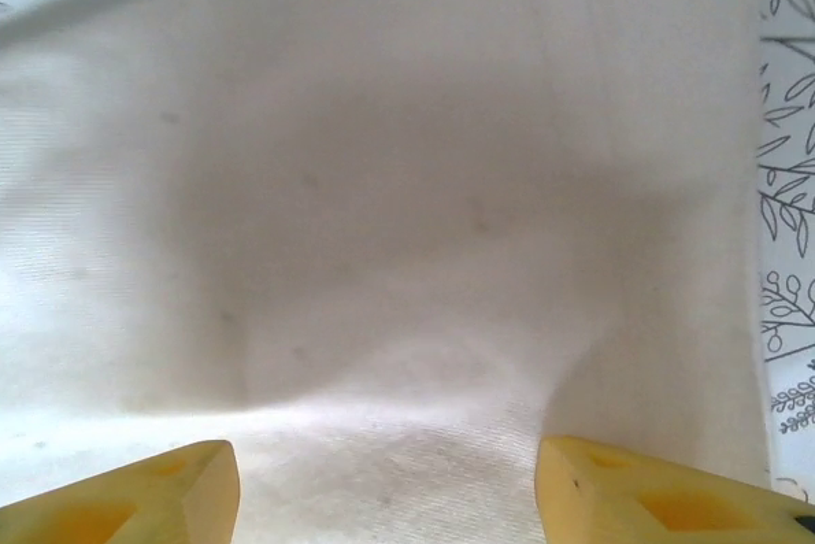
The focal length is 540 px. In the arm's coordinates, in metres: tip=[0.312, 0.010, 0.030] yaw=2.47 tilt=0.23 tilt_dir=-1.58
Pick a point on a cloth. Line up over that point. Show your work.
Cloth: pixel (378, 210)
Going straight down, the gripper lands at: (399, 405)
Gap right in the image ≈ -0.003 m
Gap up in the image ≈ 0.041 m
Image right, in the arm's axes = (cos(yaw), sin(yaw)) = (cos(2.47), sin(2.47)) = (-0.783, 0.622)
Image up, in the arm's axes = (-sin(yaw), cos(yaw)) = (-0.622, -0.783)
Move = gap right * image right + gap up * image up = -0.003 * (-0.783, 0.622) + 0.041 * (-0.622, -0.783) = (-0.023, -0.034) m
Target = tip + move = (0.312, 0.010) + (-0.023, -0.034) = (0.289, -0.024) m
Length of the move = sqrt((-0.023)^2 + (-0.034)^2) = 0.041 m
Lined up before moving (within 0.02 m)? 0.041 >= 0.02, so no
